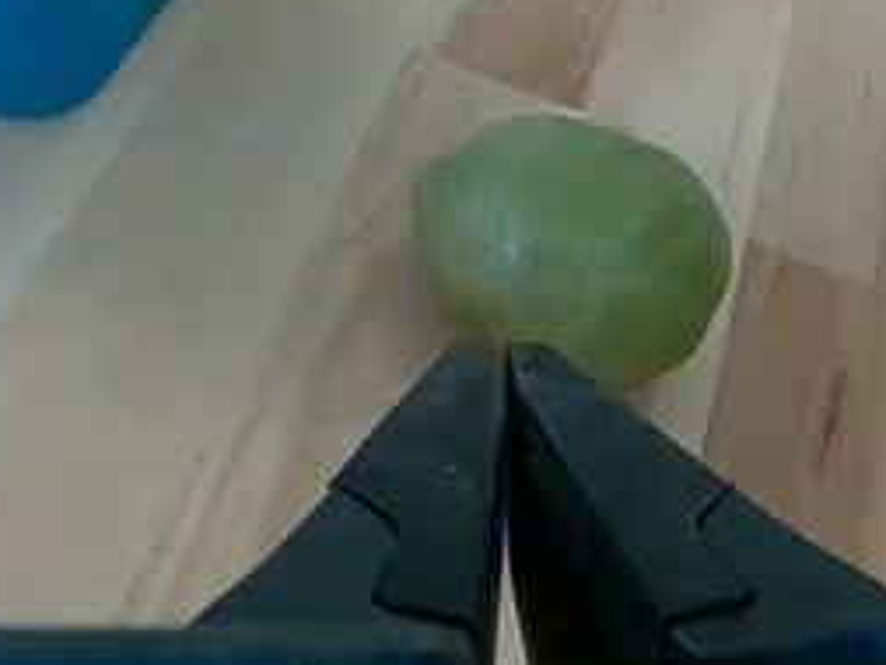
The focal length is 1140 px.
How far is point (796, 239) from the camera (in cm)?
25.9
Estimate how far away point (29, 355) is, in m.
0.211
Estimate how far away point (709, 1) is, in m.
0.305
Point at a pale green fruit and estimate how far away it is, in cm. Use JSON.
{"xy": [576, 243], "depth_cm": 19.8}
